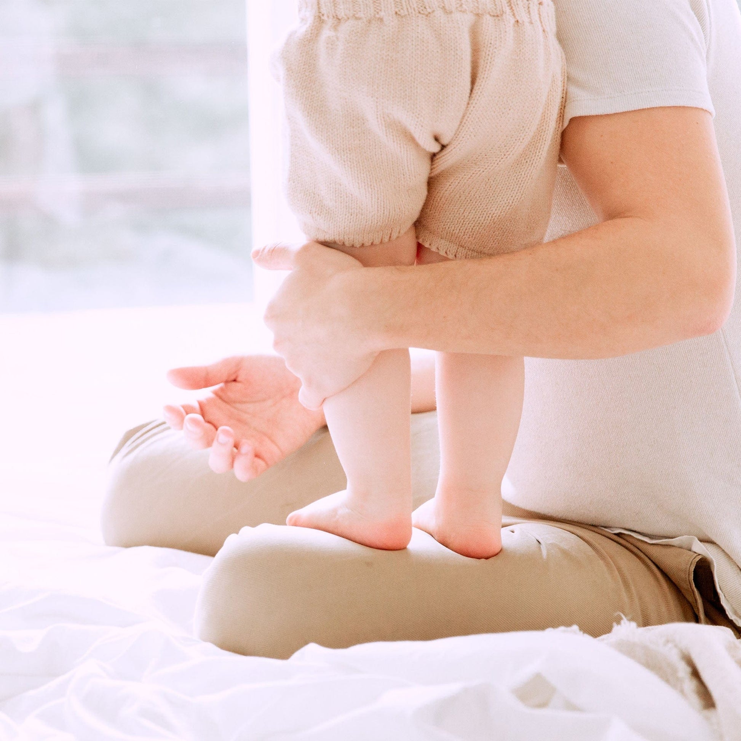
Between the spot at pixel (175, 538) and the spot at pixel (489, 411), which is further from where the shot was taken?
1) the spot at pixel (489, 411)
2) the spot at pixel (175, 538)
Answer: 2)
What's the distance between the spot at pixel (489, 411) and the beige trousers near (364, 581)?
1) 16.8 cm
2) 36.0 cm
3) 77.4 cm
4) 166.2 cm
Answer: 1)
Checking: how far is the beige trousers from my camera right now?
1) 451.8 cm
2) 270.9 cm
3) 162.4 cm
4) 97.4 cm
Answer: 4)
